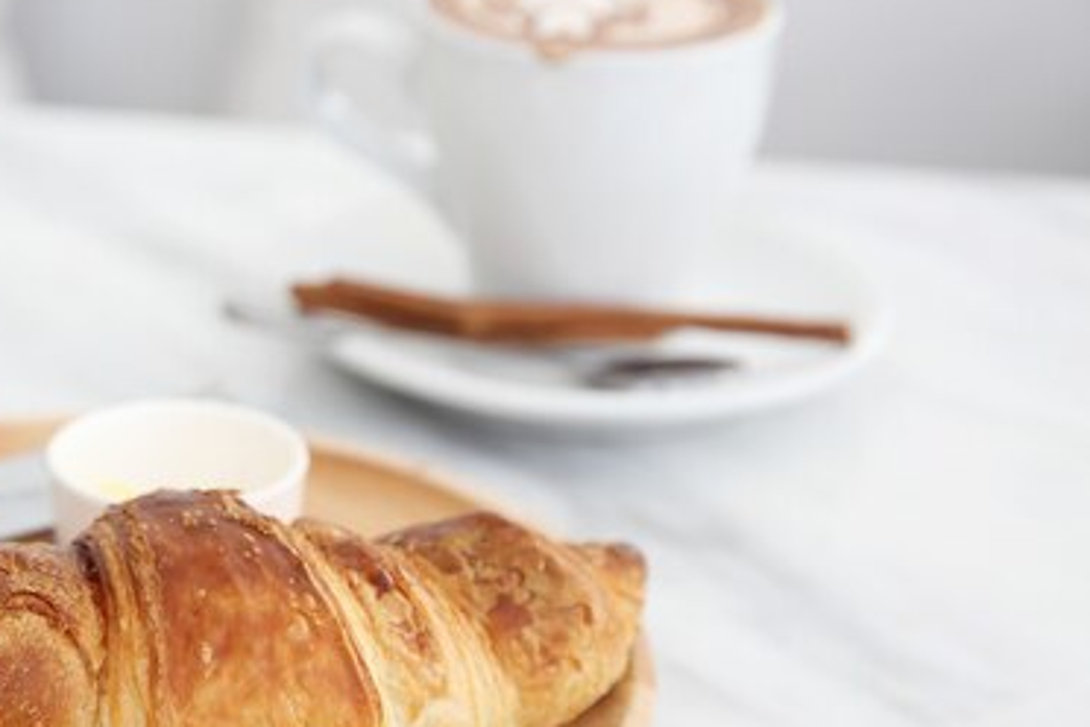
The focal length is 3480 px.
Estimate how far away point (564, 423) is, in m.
0.770
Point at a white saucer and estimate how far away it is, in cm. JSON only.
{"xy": [678, 403], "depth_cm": 76.8}
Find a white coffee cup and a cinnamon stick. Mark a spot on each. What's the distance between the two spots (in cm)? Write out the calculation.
White coffee cup: at (561, 121), depth ≈ 79.1 cm
Cinnamon stick: at (540, 315), depth ≈ 79.9 cm
Offset in the image plane ≈ 4.4 cm
Depth offset = 79.9 - 79.1 = 0.8 cm
Straight-line distance = √(offset in the image plane² + depth offset²) = √(4.4² + 0.8²) = 4.5 cm
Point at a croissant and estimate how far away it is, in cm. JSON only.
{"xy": [106, 687], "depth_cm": 59.9}
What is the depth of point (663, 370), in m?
0.789
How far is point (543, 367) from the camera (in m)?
0.800
